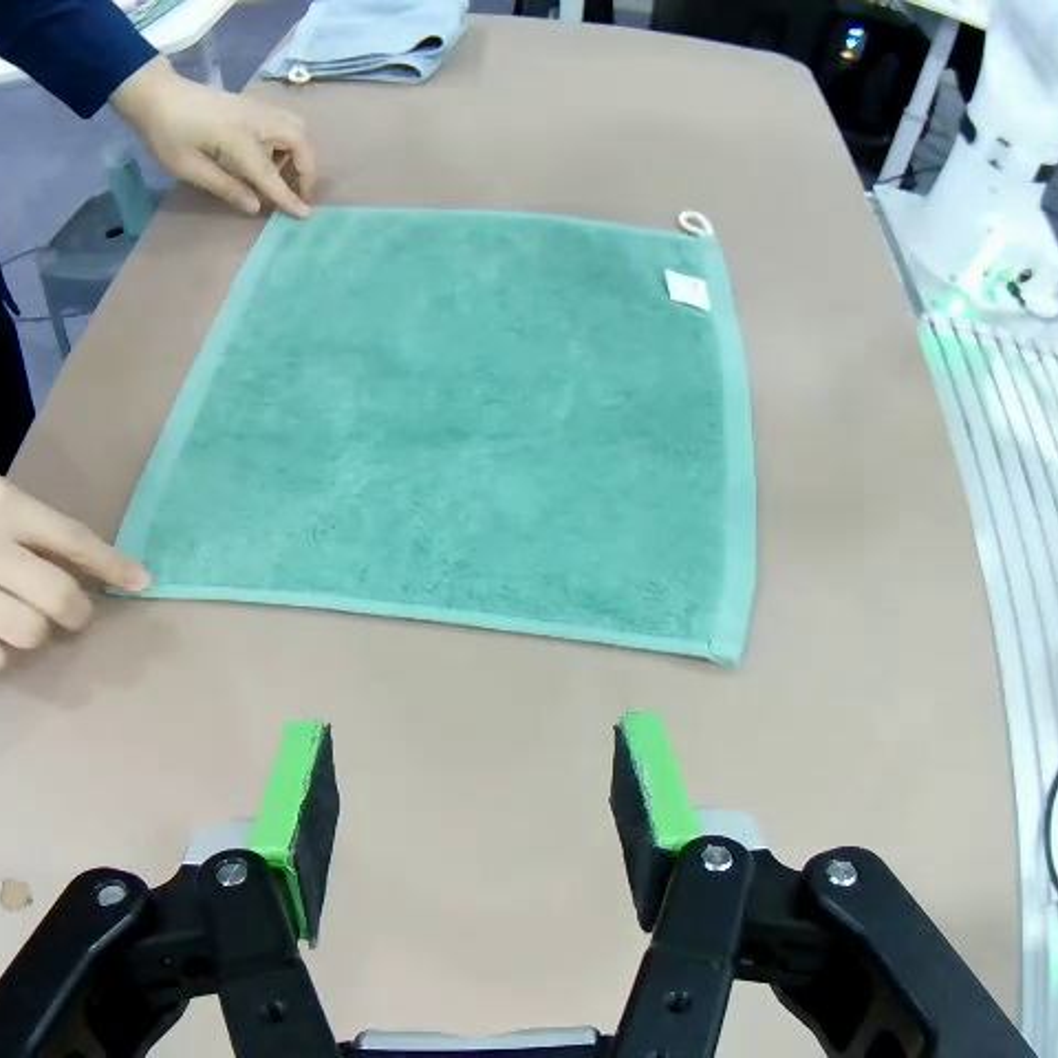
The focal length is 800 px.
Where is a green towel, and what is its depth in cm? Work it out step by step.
Position in the image: (448, 417)
Opposite edges: (183, 386), (752, 452)
Apparent span = sqrt((752 - 183)**2 + (452 - 386)**2) = 573 px
Actual span ~ 35.2 cm
Depth = focal length * actual span / apparent span = 800 * 35.2 / 573 = 49.1 cm
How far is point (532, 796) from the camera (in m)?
0.350
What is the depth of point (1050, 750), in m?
0.494
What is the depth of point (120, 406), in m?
0.470
